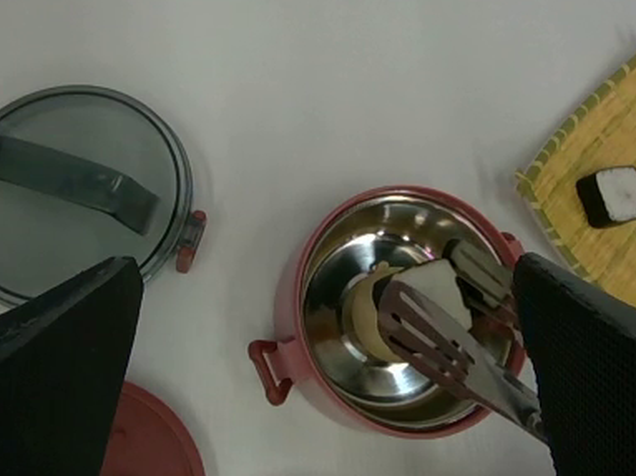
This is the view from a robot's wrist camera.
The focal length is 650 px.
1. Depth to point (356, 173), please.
Close to 45.3cm.
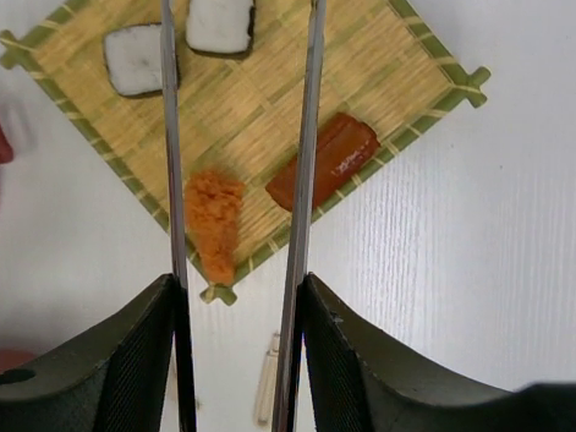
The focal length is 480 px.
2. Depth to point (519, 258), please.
Close to 33.9cm.
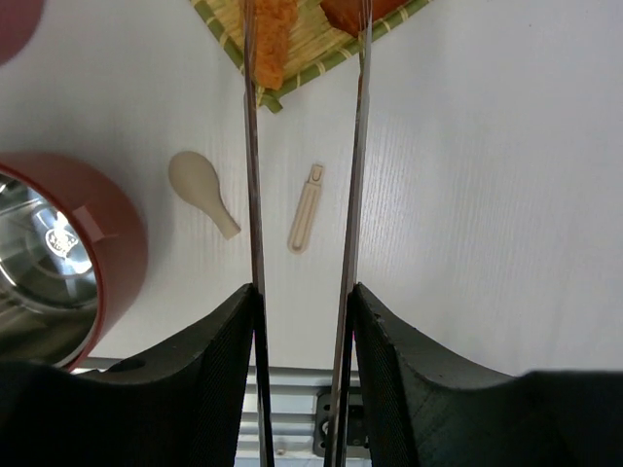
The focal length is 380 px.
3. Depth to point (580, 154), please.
Close to 30.7cm.
